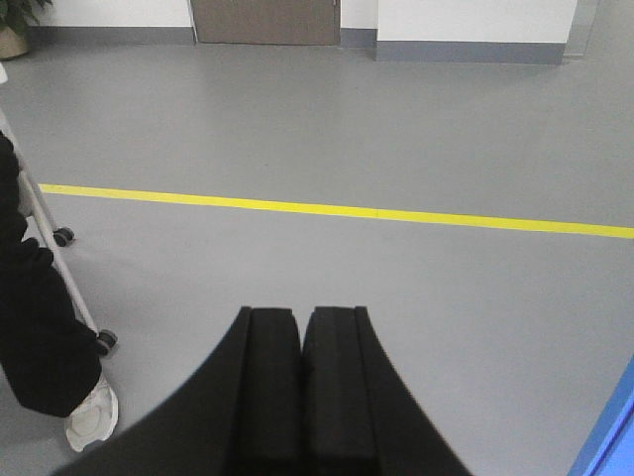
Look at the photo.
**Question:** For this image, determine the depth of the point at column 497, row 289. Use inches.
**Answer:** 52 inches

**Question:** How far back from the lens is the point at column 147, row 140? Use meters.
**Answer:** 2.15 meters

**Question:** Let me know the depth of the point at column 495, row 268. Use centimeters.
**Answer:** 139 centimeters

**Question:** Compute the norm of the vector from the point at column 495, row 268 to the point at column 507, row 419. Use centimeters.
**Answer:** 47 centimeters

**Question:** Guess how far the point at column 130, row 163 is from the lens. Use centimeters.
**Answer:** 199 centimeters

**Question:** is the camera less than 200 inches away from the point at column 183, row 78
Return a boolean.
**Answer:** true

